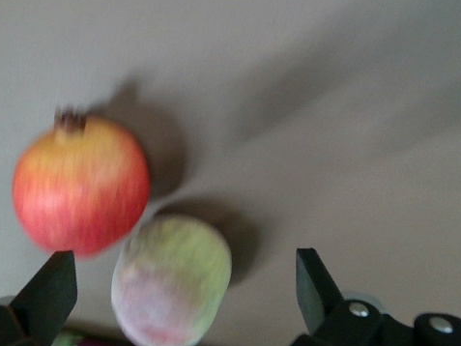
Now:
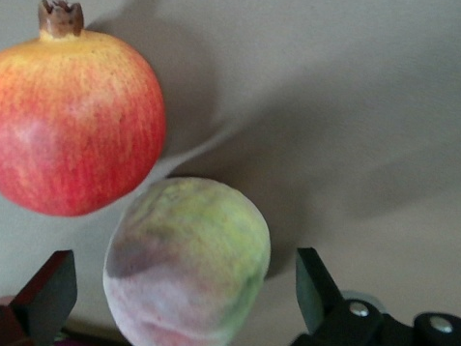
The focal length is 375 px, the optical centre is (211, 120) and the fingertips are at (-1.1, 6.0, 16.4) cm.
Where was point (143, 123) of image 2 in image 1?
[133, 190]
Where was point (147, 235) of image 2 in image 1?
[140, 266]
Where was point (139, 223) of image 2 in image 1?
[134, 258]
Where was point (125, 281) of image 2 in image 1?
[127, 299]
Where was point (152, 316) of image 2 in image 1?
[146, 322]
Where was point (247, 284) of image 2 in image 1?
[212, 295]
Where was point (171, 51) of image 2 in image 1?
[151, 126]
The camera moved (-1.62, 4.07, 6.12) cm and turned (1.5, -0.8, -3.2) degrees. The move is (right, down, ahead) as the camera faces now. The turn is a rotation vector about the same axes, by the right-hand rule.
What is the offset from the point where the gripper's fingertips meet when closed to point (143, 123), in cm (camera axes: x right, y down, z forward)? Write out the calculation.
In image 1: (133, 190)
Lens distortion: small
Corrected for the turn = (133, 190) rotated by (-1.5, 0.8, 3.2) degrees = (134, 196)
Parallax in y = 196 - 123 = 73 px
Pixels from centre = 196 - 120 = 76 px
Depth = (focal length × move down - pixels from centre × move ahead) / parallax = (375 × 4.07 - 76 × 6.12) / 73 = (1526.25 - 465.12) / 73 = 1061.13 / 73 = 14.5 cm
Right of the camera = (x - centre x) × depth / focal length = (143 - 211) × 14.5 / 375 = -2.6 cm
Down from the camera = (y - centre y) × depth / focal length = (123 - 120) × 14.5 / 375 = 0.1 cm
Offset = (right, down, depth) - fingertips = (-2.6, 0.1, 14.5) - (-1.1, 6.0, 16.4) = (-1.5, -5.9, -1.9) cm
Between the fingers? no
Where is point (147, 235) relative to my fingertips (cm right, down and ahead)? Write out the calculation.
In image 1: (140, 266)
Lens distortion: small
Corrected for the turn = (140, 266) rotated by (-1.5, 0.8, 3.2) degrees = (136, 273)
Parallax in y = 273 - 235 = 38 px
Pixels from centre = 273 - 120 = 153 px
Depth = (focal length × move down - pixels from centre × move ahead) / parallax = (375 × 4.07 - 153 × 6.12) / 38 = (1526.25 - 936.36) / 38 = 589.89 / 38 = 15.5 cm
Right of the camera = (x - centre x) × depth / focal length = (147 - 211) × 15.5 / 375 = -2.6 cm
Down from the camera = (y - centre y) × depth / focal length = (235 - 120) × 15.5 / 375 = 4.8 cm
Offset = (right, down, depth) - fingertips = (-2.6, 4.8, 15.5) - (-1.1, 6.0, 16.4) = (-1.5, -1.2, -0.9) cm
Between the fingers? maybe
